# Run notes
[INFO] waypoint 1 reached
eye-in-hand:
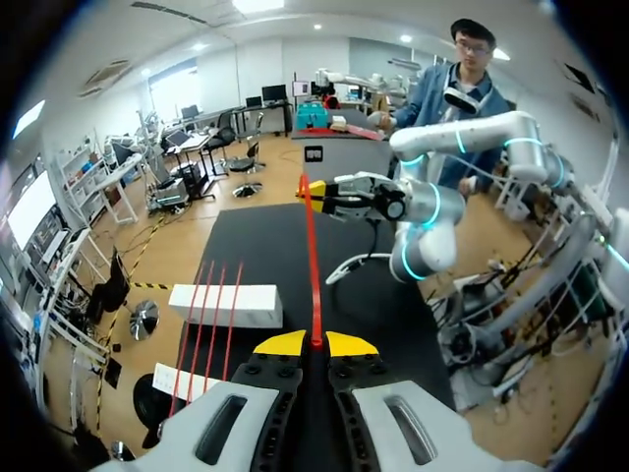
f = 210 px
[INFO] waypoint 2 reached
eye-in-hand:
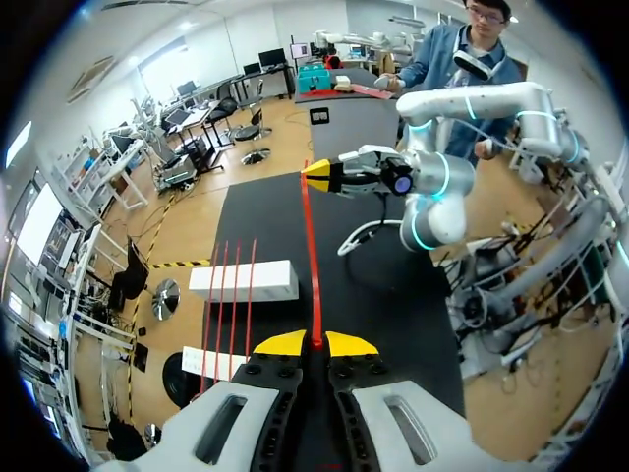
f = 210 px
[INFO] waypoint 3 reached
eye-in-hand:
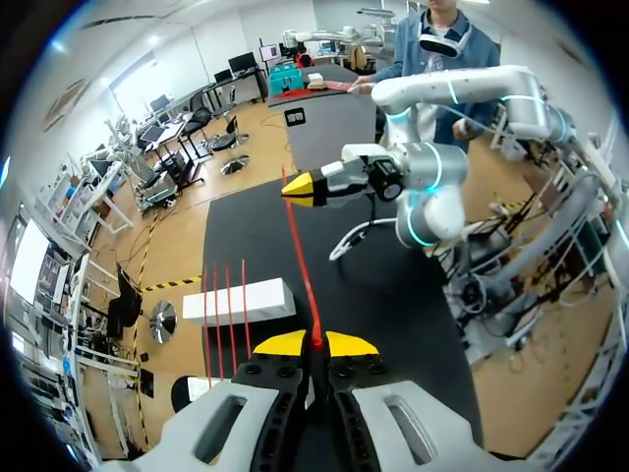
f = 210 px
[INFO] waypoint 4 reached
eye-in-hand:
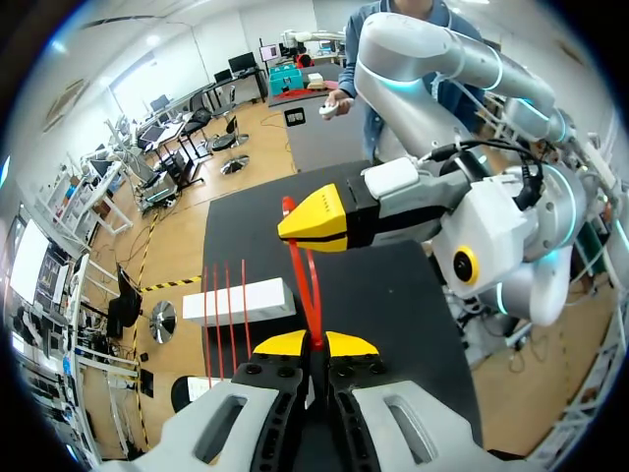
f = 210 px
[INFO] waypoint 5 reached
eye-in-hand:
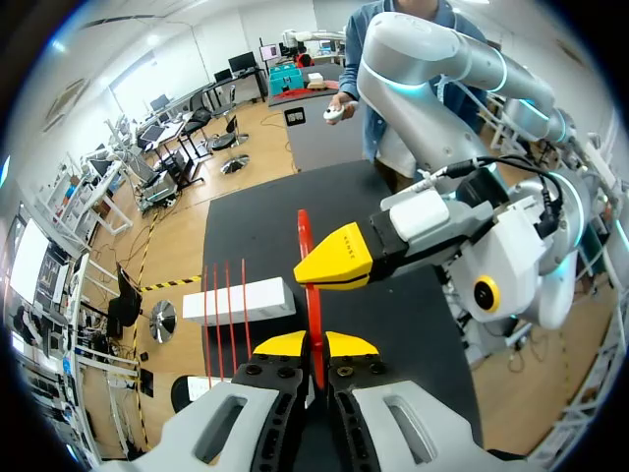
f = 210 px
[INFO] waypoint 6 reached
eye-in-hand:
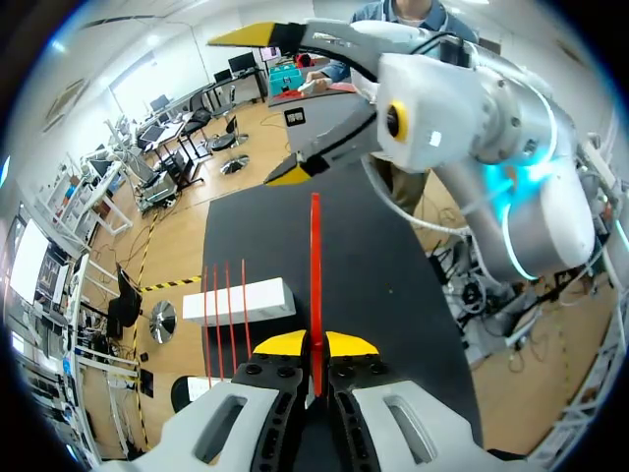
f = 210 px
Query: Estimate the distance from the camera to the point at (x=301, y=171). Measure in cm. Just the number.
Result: 19
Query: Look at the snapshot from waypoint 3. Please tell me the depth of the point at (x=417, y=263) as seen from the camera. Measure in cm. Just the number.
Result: 54
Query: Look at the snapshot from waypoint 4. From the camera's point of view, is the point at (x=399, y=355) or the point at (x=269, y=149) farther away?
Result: point at (x=269, y=149)
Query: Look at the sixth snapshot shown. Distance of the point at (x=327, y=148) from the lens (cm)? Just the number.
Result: 17
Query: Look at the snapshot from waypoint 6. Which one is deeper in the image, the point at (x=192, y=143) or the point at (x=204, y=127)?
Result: point at (x=204, y=127)
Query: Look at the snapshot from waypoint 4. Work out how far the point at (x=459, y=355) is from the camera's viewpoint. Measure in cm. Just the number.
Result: 39
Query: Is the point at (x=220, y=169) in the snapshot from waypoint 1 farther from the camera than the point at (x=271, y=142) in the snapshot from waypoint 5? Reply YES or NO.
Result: YES
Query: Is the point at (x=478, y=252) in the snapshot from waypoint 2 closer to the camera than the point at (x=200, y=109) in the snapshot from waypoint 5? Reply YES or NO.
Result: YES
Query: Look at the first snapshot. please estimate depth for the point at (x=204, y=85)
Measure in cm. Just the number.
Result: 341
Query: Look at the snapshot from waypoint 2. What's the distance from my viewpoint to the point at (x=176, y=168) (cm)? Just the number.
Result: 202
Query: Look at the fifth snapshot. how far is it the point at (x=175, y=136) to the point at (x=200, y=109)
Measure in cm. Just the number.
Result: 106
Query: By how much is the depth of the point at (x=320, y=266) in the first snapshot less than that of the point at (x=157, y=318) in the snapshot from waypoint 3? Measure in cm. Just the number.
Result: 64
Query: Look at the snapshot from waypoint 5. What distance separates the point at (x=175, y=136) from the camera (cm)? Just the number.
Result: 156
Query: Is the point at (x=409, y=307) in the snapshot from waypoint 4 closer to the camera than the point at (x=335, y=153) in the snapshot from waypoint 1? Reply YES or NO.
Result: YES
